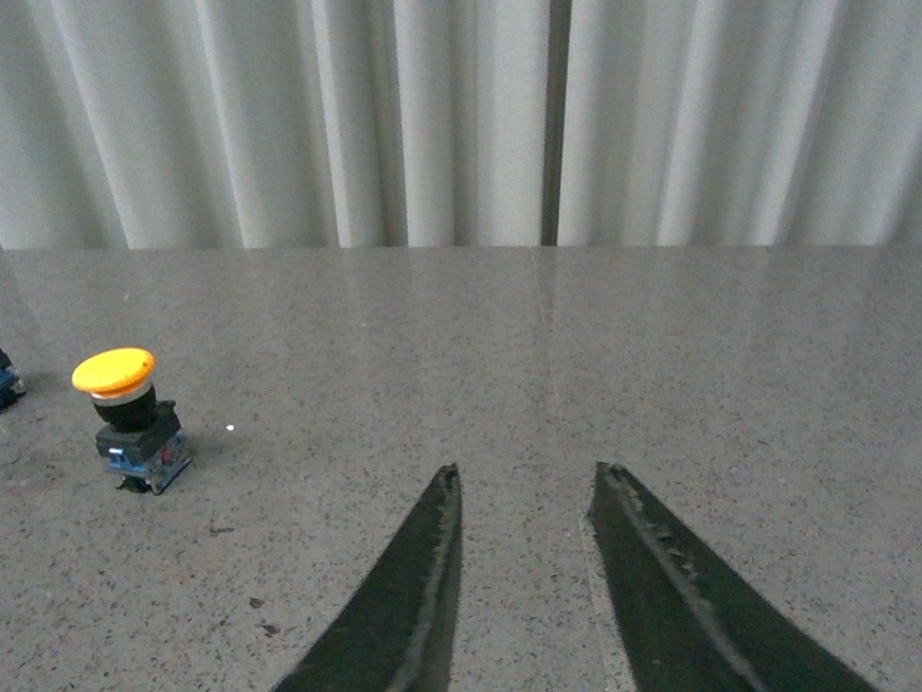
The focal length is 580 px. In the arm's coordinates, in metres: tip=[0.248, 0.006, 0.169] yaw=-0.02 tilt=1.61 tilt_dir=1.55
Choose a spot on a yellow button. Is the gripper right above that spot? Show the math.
Yellow button: at (120, 371)
Spot straight below the gripper: below the picture
Error right in the picture: about -0.188 m
Error up in the picture: about 0.176 m
Picture right, in the arm's axes = (cos(yaw), sin(yaw)) = (cos(-0.02), sin(-0.02)) = (1.000, -0.020)
Picture up, in the arm's axes = (-sin(yaw), cos(yaw)) = (0.020, 1.000)
Move = error right * picture right + error up * picture up = -0.188 * (1.000, -0.020) + 0.176 * (0.020, 1.000) = (-0.184, 0.180) m
New position = tip + move = (0.248, 0.006) + (-0.184, 0.180) = (0.064, 0.186) m
Distance to move = sqrt((-0.184)^2 + 0.180^2) = 0.257 m
Lined up (within 0.02 m)? 0.257 >= 0.02, so no
